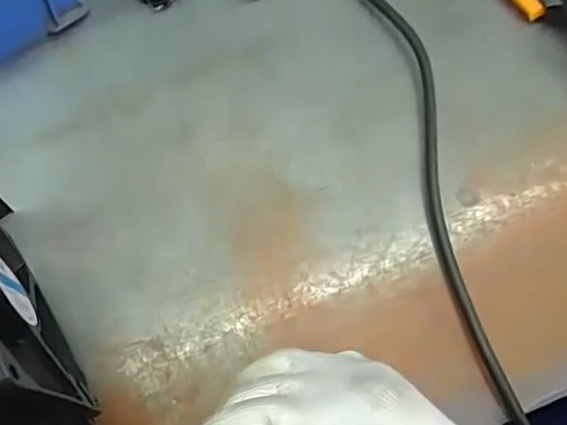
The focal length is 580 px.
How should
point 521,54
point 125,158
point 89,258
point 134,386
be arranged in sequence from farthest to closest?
1. point 521,54
2. point 125,158
3. point 89,258
4. point 134,386

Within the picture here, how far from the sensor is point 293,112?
12.49 inches

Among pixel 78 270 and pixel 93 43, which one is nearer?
pixel 78 270

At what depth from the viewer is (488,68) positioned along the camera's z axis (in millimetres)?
339

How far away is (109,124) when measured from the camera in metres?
0.32

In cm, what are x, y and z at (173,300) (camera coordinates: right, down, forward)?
(-5.3, 4.2, 27.0)

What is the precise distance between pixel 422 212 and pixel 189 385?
143mm

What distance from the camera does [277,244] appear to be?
11.28 inches

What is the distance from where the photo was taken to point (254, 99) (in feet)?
1.05

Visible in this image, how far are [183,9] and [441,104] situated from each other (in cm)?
15.4

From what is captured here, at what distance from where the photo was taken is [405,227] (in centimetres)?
29.6

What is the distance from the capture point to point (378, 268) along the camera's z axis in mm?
286

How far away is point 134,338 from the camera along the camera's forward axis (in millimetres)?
257

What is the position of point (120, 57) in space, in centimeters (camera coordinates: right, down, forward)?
(-9.3, -8.7, 33.1)

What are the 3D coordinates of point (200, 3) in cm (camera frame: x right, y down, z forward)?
(-4.9, -11.9, 34.5)

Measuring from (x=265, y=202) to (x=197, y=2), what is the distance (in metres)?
0.13

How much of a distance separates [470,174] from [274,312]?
0.12 m

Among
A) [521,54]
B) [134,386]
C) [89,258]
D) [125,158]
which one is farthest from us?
[521,54]

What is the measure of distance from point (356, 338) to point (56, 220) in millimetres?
159

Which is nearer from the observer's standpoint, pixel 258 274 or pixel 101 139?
pixel 258 274

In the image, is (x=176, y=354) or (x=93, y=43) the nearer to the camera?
(x=176, y=354)

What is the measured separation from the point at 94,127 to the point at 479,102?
8.21 inches

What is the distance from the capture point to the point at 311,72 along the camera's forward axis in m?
0.33
